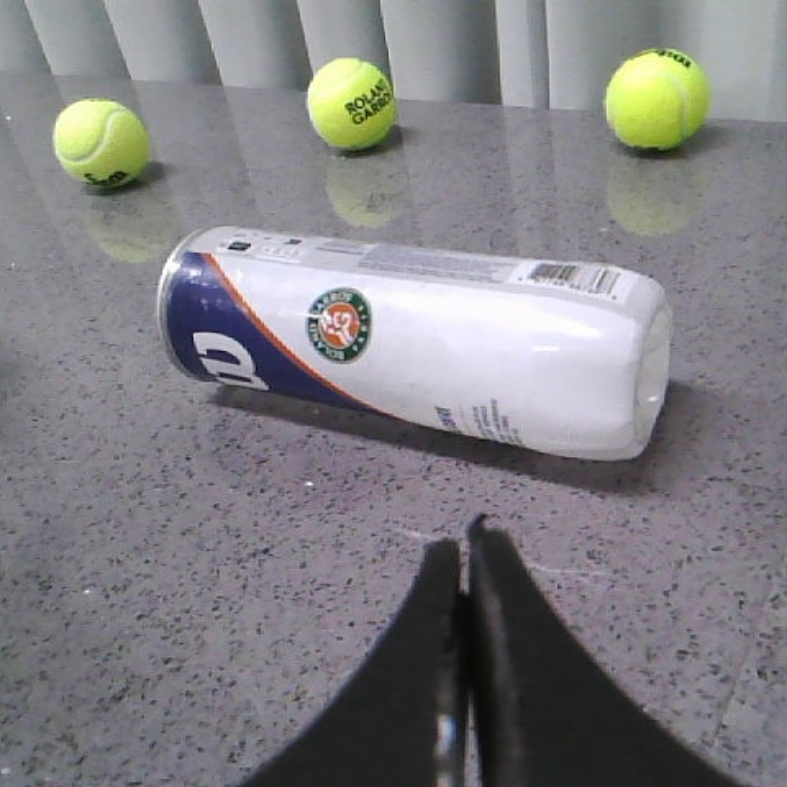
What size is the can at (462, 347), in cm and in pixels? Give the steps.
True size ≈ 21.1 cm
Opposite edges: (158, 317), (667, 368)
Apparent size = √((667 − 158)² + (368 − 317)²) = 512 px
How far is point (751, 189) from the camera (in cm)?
50.0
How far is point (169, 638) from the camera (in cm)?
27.1
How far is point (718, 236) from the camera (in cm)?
45.6
